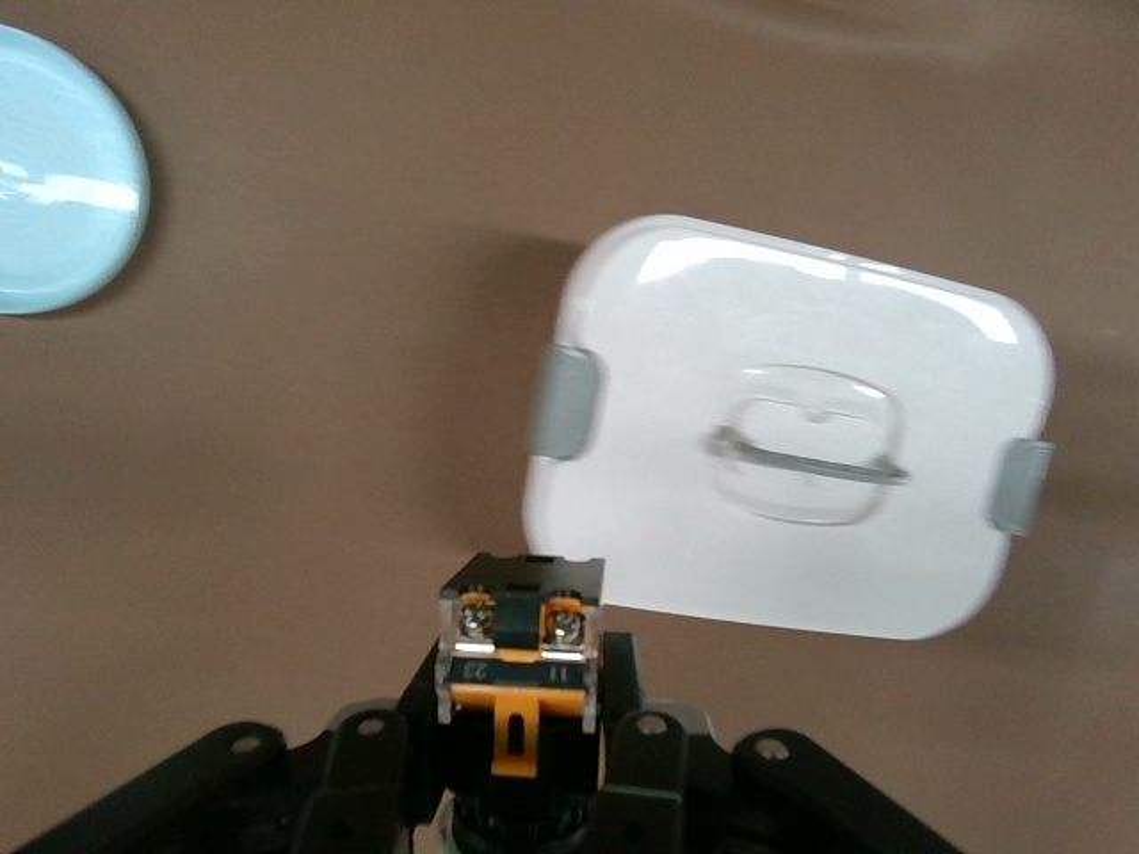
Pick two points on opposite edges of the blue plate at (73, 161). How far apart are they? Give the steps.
Real span ≈ 15.9 cm
Edge pixels: (73, 57), (73, 301)
Span in the image = 301 − 57 = 244 px
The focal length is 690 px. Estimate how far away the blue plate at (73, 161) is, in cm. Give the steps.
Distance = focal length × real span ÷ span in the image = 690 × 15.9 ÷ 244 = 45.0 cm
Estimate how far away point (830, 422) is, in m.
0.428
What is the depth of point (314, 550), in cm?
54.2
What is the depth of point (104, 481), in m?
0.510
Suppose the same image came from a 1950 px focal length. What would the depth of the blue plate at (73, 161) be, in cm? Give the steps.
Distance = focal length × real span ÷ span in the image = 1950 × 15.9 ÷ 244 = 127.1 cm
